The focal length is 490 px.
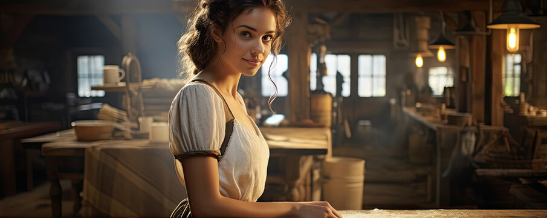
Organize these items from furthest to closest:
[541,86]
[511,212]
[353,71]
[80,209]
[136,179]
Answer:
[353,71] > [541,86] > [80,209] > [136,179] > [511,212]

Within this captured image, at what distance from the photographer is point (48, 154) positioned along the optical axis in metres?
4.18

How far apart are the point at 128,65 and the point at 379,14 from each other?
929 centimetres

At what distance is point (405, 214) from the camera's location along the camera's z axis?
1692mm

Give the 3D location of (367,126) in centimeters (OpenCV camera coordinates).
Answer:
(237, 43, 1233)

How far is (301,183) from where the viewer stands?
4297 mm

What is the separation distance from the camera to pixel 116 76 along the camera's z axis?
4629mm

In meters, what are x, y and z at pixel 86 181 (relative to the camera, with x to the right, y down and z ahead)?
(-1.57, 0.61, 4.11)

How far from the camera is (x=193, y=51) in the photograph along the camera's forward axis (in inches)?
55.1

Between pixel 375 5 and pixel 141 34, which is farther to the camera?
pixel 141 34

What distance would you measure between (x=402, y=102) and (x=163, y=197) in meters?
8.39

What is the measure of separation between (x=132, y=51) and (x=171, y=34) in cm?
459

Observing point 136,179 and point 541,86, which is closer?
point 136,179

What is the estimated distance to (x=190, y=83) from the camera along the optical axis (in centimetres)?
127

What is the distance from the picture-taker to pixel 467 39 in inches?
230

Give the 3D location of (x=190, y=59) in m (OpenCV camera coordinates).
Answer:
(-0.25, -0.15, 1.46)

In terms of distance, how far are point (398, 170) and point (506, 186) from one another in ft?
10.7

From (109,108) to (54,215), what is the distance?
107 cm

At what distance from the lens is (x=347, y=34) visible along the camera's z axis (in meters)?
12.7

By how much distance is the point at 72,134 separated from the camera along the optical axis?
16.0 ft

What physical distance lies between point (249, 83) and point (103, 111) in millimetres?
7751

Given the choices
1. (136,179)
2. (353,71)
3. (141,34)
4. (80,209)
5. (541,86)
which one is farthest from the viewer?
(353,71)

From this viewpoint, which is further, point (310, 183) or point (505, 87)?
point (505, 87)
